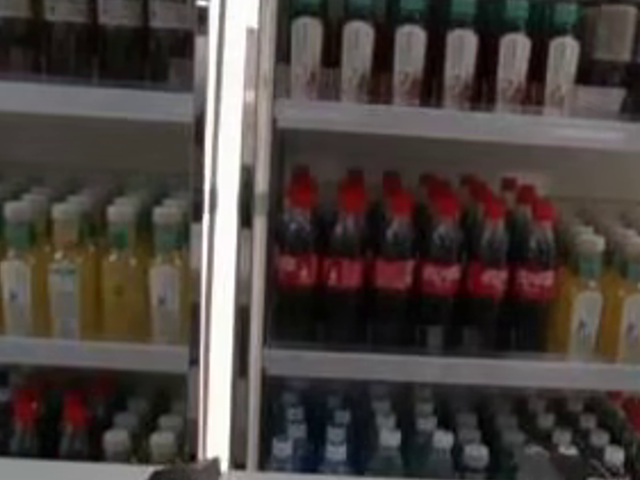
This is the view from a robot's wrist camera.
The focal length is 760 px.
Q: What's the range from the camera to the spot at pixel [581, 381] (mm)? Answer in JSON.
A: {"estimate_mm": 1099}
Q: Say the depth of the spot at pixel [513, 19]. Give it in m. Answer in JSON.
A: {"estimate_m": 1.09}
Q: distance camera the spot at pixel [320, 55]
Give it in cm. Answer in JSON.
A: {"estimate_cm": 110}
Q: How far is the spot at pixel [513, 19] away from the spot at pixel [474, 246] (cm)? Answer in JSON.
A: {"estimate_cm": 33}
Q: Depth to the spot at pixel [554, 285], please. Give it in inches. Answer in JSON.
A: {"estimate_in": 44}
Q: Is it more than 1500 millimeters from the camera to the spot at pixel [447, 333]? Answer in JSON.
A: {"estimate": false}
